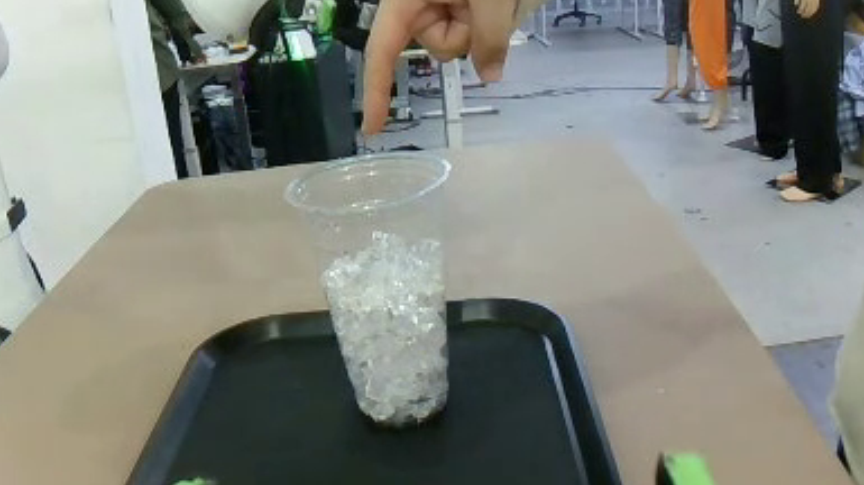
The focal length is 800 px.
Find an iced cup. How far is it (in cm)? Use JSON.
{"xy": [369, 207], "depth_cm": 40.5}
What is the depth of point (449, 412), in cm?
48.5
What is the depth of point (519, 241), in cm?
71.5
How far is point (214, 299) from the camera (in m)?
0.677
